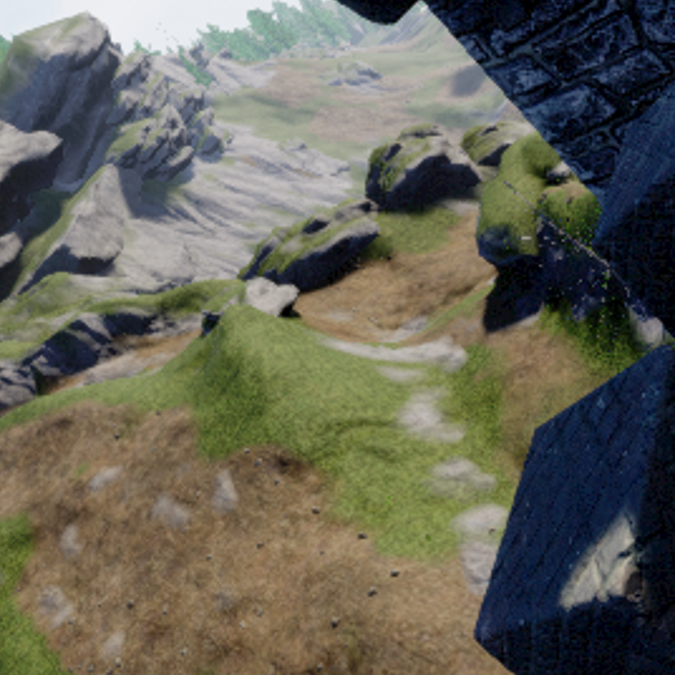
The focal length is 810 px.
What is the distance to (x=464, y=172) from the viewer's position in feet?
167

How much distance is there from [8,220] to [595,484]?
79860 mm

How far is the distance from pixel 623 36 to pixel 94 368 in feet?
151

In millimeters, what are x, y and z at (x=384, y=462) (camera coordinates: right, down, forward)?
(1490, 4050, 28551)

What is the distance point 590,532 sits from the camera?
391 cm

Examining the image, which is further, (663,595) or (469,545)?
(469,545)

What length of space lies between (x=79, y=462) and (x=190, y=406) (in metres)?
6.25

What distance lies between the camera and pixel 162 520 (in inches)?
1198

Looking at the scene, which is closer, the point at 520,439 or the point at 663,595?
the point at 663,595

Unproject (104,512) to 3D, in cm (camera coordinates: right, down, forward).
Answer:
(-945, 681, 3304)

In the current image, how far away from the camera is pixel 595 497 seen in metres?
4.03

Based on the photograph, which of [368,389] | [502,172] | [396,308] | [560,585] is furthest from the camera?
[396,308]

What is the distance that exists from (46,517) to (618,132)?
32362 mm

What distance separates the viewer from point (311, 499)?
1104 inches

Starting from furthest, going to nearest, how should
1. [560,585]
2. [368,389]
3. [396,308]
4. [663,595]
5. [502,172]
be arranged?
[396,308]
[502,172]
[368,389]
[560,585]
[663,595]

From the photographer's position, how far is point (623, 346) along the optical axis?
2619 centimetres

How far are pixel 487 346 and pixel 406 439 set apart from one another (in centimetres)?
619

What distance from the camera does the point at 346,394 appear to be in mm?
31542

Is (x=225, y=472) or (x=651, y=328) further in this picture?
(x=225, y=472)

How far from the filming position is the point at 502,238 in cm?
3373

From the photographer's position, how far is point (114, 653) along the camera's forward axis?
27248 millimetres

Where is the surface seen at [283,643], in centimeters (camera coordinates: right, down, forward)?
(-160, 826, 2362)

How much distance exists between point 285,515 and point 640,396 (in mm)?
24593
